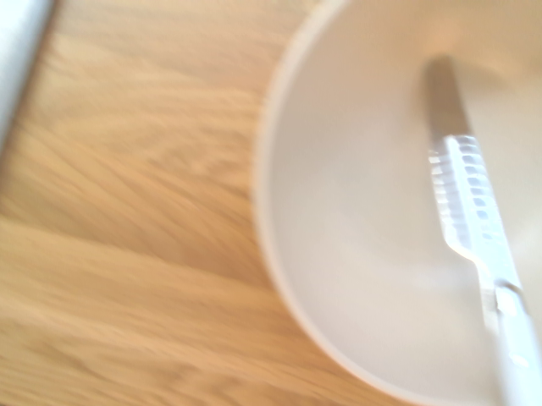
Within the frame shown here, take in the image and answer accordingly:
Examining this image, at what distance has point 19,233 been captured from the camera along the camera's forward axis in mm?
284

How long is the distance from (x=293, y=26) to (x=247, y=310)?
161 mm

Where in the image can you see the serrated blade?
(461, 190)

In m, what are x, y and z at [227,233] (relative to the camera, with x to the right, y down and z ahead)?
(-0.025, 0.020, 0.288)

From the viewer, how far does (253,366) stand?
0.289 m

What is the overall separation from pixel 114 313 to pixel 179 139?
0.103 m

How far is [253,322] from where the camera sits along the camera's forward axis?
28.9cm

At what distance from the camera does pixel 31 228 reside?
28.5 centimetres

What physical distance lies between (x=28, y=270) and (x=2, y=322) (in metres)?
0.033

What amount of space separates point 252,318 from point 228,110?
4.63 inches

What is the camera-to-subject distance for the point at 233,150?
0.287m

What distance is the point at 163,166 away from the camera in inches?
11.25

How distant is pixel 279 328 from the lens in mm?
291

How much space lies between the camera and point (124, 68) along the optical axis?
28.3cm

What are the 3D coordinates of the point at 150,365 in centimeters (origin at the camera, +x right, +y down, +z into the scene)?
(-6.8, 9.3, 28.8)
